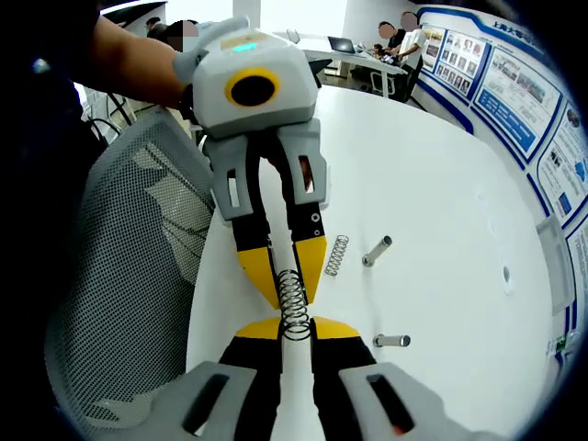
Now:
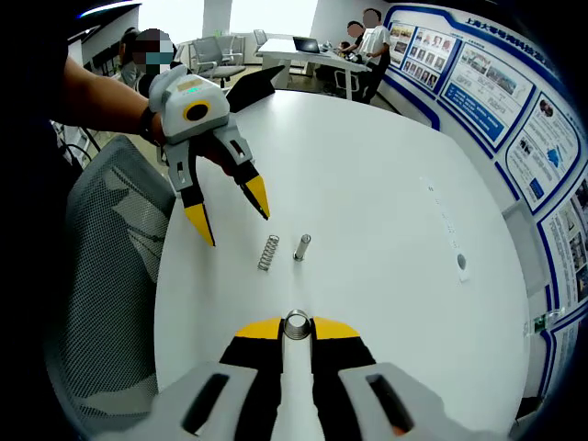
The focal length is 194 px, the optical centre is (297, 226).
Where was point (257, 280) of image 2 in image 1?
[324, 287]
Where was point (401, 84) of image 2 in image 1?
[434, 89]
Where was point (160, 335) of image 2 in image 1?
[195, 346]
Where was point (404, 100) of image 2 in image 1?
[439, 105]
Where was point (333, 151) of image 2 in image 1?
[390, 150]
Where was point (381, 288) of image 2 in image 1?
[444, 298]
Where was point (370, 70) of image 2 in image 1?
[406, 73]
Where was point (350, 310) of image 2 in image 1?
[416, 321]
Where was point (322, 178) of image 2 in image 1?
[384, 177]
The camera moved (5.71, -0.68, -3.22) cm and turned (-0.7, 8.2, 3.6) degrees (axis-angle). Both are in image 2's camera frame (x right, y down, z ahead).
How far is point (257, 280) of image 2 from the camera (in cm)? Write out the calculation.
Match in image 1: (324, 287)
Lens distortion: small
With the camera's turn undone = (324, 287) rotated by (0.7, -8.2, -3.6) degrees = (300, 283)
Disparity in x = 300 − 257 = 43 px
Pixels from centre = 300 − 297 = 3 px
Depth = (focal length × move right − pixels from centre × move ahead) ÷ disparity = (194 × 5.71 − 3 × (-3.22)) ÷ 43 = (1107.74 − (-9.66)) ÷ 43 = 1117.4 ÷ 43 = 26.0 cm
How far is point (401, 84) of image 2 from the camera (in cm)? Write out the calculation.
Match in image 1: (434, 89)
Lens distortion: too large to triangulate
Depth ≈ 232.0 cm
